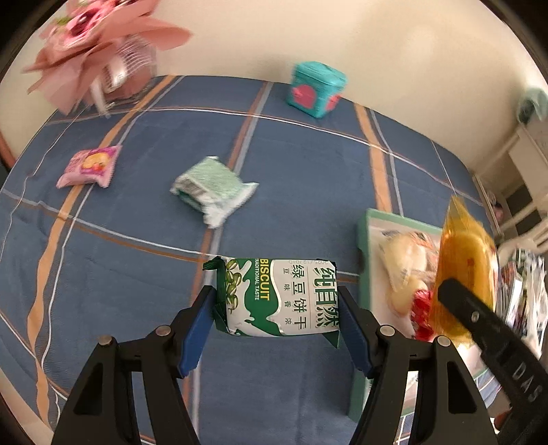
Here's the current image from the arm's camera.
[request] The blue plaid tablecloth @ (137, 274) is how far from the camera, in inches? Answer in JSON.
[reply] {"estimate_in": 6.9}
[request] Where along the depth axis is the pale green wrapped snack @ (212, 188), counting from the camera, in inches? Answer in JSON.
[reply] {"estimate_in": 7.9}
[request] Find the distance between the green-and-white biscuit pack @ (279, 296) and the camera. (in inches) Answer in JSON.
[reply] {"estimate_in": 4.0}
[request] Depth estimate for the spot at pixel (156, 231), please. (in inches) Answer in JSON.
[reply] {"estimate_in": 7.8}
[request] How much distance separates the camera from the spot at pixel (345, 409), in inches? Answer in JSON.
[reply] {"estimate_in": 5.9}
